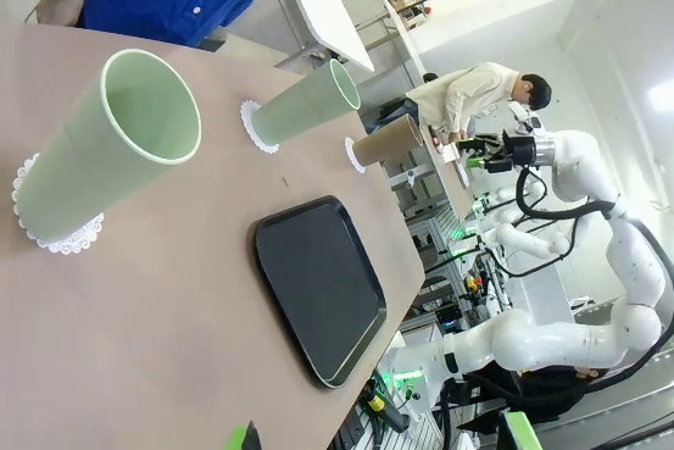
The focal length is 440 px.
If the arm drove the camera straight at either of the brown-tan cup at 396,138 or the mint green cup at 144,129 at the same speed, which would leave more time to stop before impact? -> the brown-tan cup
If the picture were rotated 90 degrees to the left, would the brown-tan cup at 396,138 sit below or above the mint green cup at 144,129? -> above
